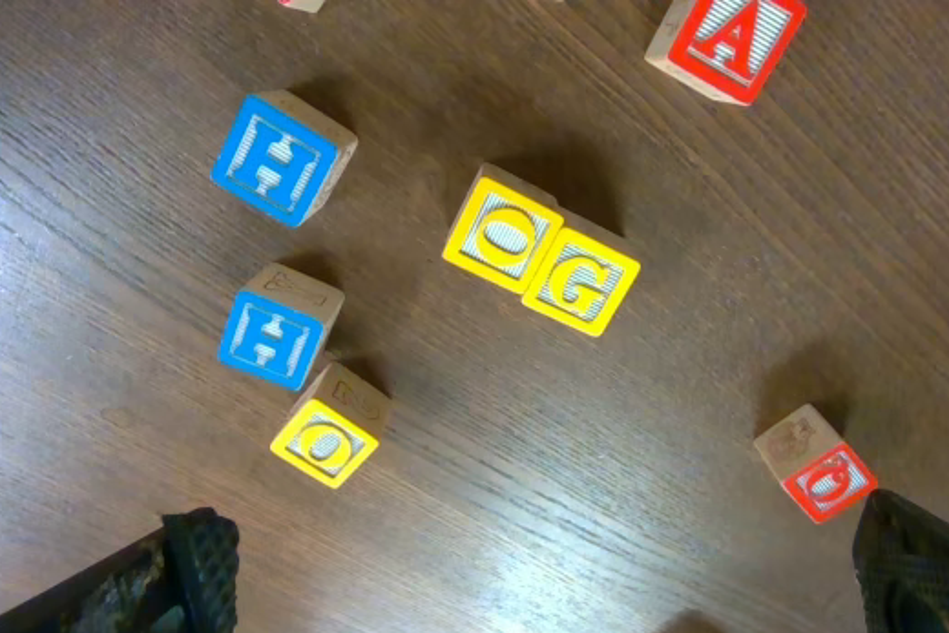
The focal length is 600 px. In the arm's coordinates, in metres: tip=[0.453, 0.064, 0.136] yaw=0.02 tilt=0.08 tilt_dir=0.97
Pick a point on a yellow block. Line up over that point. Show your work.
Yellow block: at (586, 276)
Going straight down, the gripper lands at: (510, 298)
Gap right in the image ≈ 0.026 m
Gap up in the image ≈ 0.007 m
Image right, in the arm's axes = (cos(yaw), sin(yaw)) = (cos(0.02), sin(0.02)) = (1.000, 0.020)
Image up, in the arm's axes = (-sin(yaw), cos(yaw)) = (-0.020, 1.000)
Move = gap right × image right + gap up × image up = 0.026 × (1.000, 0.020) + 0.007 × (-0.020, 1.000) = (0.026, 0.008) m
New position = tip + move = (0.453, 0.064) + (0.026, 0.008) = (0.479, 0.072) m
Length of the move = √(0.026² + 0.008²) = 0.027 m
Already lined up (within 0.02 m)? 0.027 ≥ 0.02, so no
